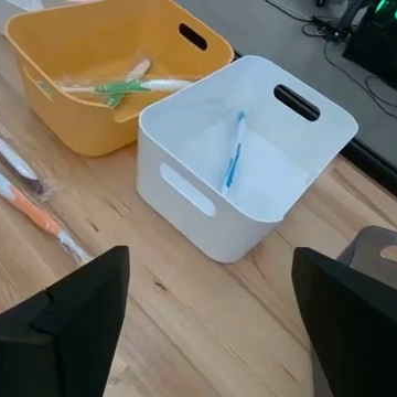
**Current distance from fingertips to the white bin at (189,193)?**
approx. 0.169 m

